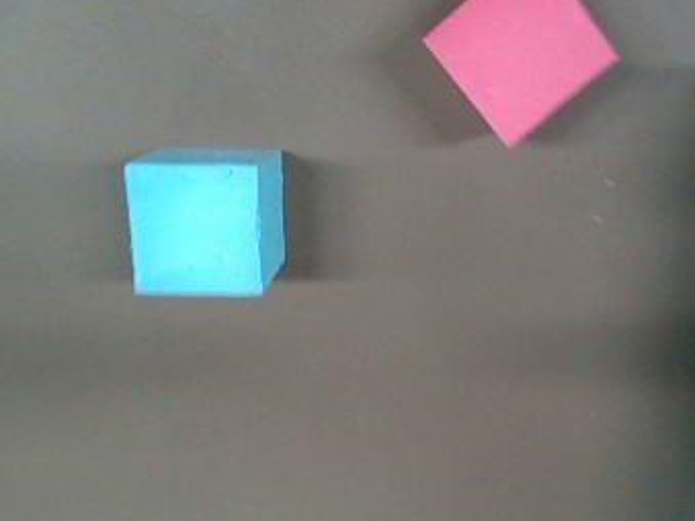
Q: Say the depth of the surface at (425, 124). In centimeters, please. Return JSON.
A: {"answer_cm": 40.6}
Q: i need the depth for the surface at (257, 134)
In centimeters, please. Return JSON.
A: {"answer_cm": 41.7}
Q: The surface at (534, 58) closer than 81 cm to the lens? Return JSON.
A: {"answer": true}
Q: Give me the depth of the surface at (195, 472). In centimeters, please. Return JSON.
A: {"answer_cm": 47.3}
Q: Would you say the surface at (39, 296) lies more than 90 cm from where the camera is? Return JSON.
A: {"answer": false}
